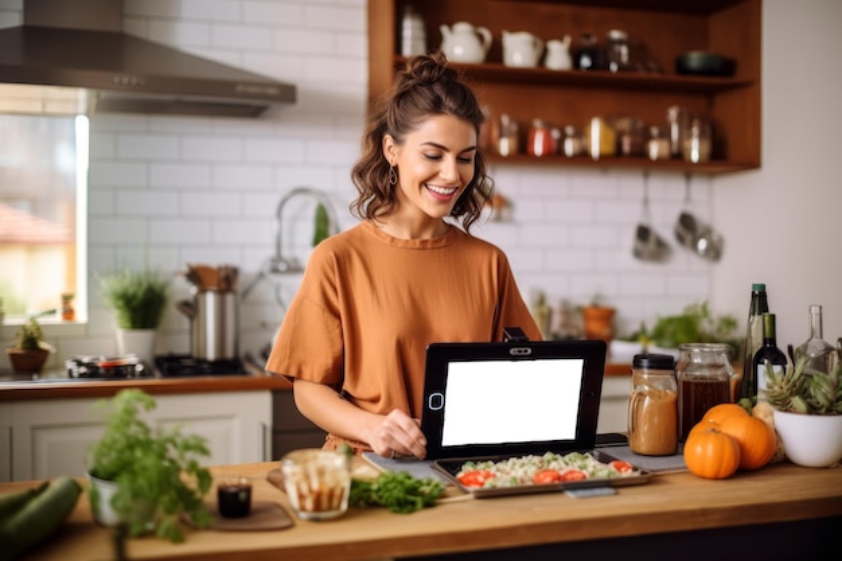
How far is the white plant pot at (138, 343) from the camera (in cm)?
376.2
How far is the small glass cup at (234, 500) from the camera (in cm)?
154.4
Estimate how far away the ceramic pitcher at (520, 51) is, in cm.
414.8
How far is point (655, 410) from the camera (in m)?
1.999
